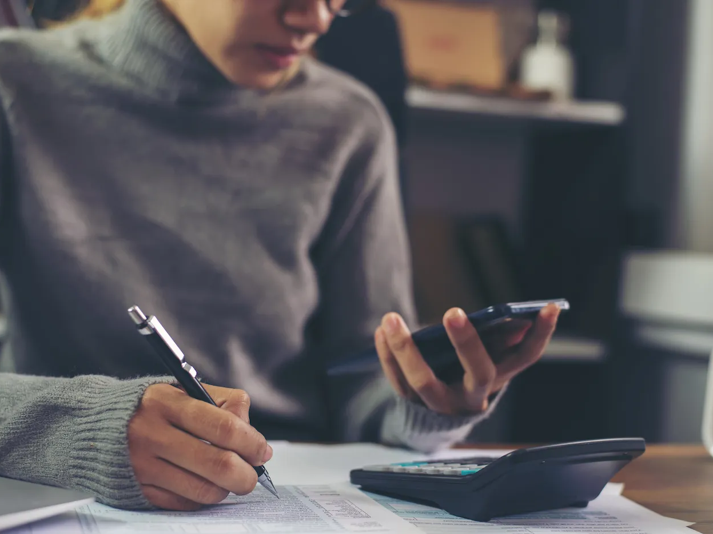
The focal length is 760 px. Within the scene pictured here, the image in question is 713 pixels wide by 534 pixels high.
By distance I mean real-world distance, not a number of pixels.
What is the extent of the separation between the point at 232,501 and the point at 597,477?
24 cm

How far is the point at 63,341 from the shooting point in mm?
786

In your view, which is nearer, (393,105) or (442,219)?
(393,105)

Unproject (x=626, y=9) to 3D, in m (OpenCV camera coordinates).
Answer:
(0.59, -0.56, 1.66)

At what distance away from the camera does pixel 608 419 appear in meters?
1.58

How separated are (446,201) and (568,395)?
1.67 feet

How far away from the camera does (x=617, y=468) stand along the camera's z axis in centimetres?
53

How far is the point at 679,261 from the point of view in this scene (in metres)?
1.36

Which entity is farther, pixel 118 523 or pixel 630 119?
pixel 630 119

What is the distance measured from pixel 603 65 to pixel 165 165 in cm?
122

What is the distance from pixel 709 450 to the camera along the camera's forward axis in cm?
75

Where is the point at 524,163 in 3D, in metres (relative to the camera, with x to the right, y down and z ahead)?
(0.40, -0.25, 1.82)

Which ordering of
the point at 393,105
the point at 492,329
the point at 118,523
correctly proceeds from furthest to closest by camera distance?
the point at 393,105
the point at 492,329
the point at 118,523

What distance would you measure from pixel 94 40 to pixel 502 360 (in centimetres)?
57

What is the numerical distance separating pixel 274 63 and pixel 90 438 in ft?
1.43

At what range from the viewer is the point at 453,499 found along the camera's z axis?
494 mm

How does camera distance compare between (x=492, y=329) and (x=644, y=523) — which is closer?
(x=644, y=523)

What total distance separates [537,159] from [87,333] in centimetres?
128

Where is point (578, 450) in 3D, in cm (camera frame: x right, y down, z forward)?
(14, 12, 48)

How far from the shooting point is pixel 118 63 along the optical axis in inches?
32.7

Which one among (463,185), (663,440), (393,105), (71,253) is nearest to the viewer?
(71,253)

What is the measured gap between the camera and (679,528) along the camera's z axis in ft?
1.62

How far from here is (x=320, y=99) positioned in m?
0.98
